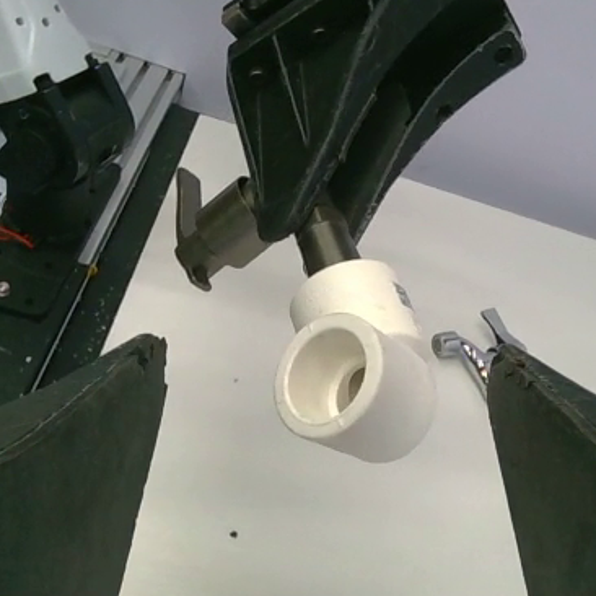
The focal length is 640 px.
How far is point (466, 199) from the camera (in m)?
0.786
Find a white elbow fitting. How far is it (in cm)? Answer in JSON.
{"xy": [388, 393], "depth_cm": 15.7}
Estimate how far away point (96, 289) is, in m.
0.524
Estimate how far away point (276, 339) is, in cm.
53.9
